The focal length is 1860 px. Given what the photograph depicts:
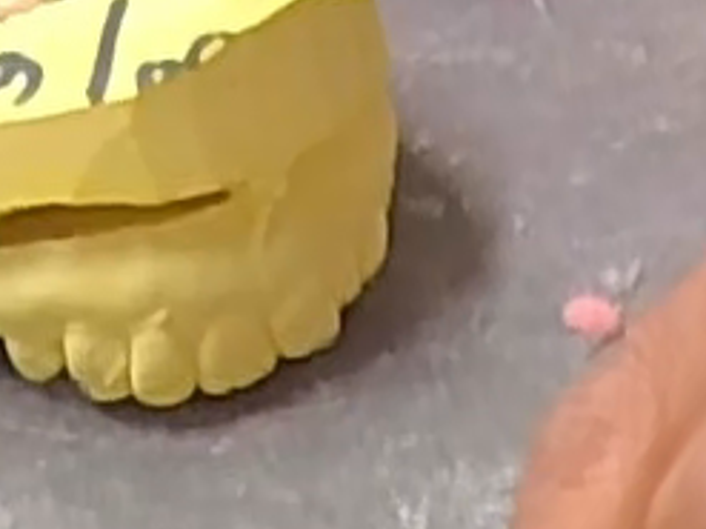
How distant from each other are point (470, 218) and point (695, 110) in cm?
3.5

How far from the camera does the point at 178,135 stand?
177 mm

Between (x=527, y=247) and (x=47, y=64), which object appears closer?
(x=47, y=64)

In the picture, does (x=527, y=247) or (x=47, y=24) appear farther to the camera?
(x=527, y=247)

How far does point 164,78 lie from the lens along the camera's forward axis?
0.177 m

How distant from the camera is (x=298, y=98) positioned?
0.610 feet

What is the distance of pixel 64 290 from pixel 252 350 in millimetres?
20

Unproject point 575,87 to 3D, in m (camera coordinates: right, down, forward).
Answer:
(0.028, -0.022, 0.231)

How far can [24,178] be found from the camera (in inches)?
6.96

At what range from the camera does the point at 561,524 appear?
0.123 m

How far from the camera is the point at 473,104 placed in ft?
0.753

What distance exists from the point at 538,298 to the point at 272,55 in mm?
42

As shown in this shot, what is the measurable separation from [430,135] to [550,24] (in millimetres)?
29

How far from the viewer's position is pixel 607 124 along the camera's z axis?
0.224m

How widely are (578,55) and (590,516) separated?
0.402 feet

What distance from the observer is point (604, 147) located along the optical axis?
0.222 meters

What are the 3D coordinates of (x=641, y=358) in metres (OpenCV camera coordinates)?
(0.019, 0.006, 0.127)

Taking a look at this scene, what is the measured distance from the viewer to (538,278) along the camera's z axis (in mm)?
205

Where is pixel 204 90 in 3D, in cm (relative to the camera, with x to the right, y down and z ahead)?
(-1.4, -1.7, 17.8)

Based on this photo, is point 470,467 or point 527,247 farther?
point 527,247

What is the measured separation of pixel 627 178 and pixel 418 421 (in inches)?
1.80
